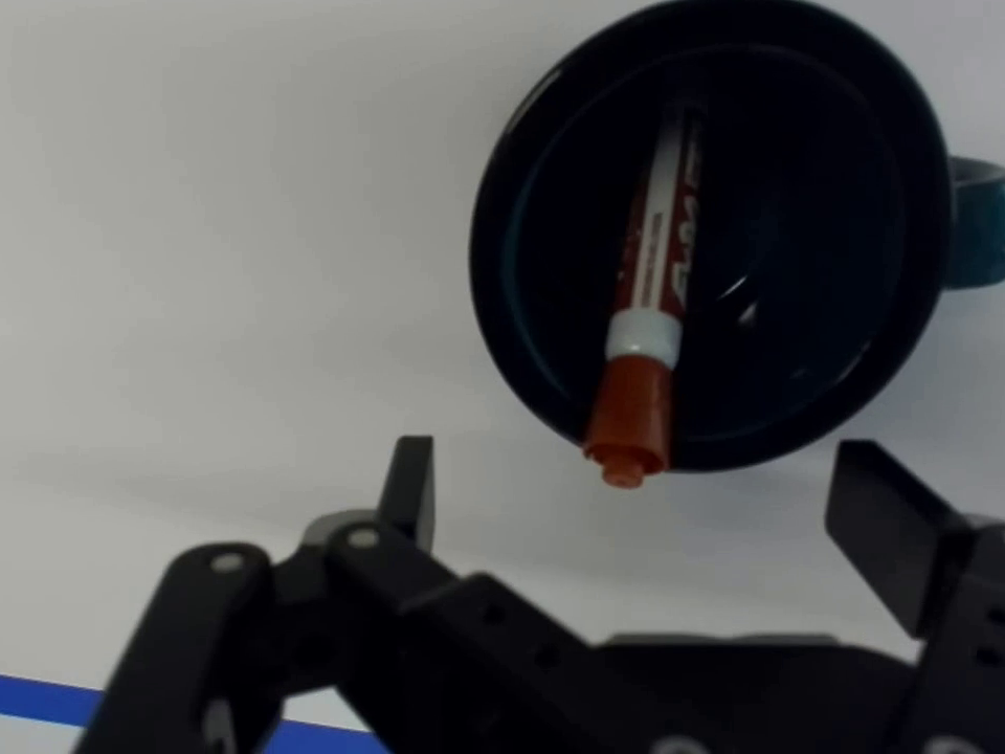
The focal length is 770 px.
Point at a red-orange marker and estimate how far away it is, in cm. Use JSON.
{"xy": [648, 305], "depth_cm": 17.8}
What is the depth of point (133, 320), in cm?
27.4
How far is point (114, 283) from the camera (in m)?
0.269
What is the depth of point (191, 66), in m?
0.240
